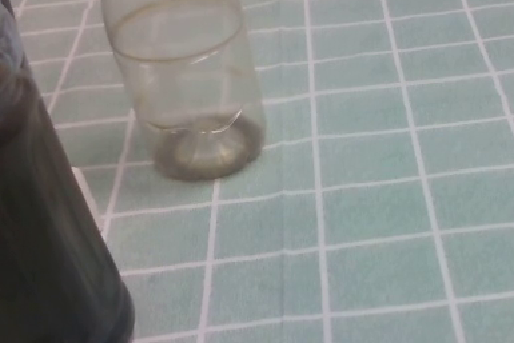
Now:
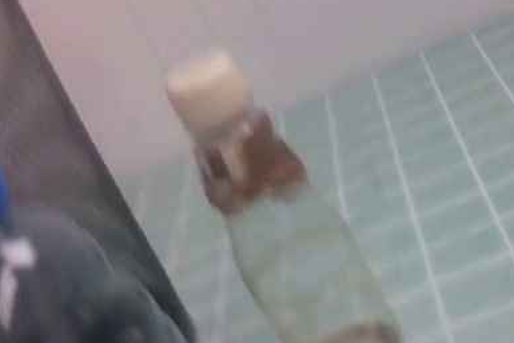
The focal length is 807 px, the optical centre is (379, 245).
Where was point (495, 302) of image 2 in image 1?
[374, 130]
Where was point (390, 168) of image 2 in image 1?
out of view
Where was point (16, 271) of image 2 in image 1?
out of view
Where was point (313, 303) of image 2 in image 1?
[180, 74]
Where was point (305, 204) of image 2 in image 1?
out of view
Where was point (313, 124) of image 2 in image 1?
out of view
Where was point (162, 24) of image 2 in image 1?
out of view
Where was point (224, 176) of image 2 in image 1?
out of view
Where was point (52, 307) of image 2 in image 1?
out of view
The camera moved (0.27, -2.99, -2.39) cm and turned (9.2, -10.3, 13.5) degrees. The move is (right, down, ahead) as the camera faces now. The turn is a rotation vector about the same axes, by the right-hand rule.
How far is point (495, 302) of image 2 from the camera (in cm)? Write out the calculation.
In image 1: (374, 130)
Lens distortion: small
Without the rotation = (374, 130) rotated by (-9.2, 10.3, -13.5) degrees = (507, 246)
Shift in y = 246 - 302 = -56 px
Pixels from centre = 246 - 245 = 1 px
Depth = (focal length * move down - pixels from centre * move ahead) / shift = (807 * (-2.99) - 1 * (-2.39)) / (-56) = (-2412.93 - (-2.39)) / (-56) = -2410.54 / (-56) = 43.0 cm
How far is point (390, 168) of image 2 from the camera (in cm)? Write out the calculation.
In image 1: out of view, so can't triangulate
Depth: about 60.0 cm
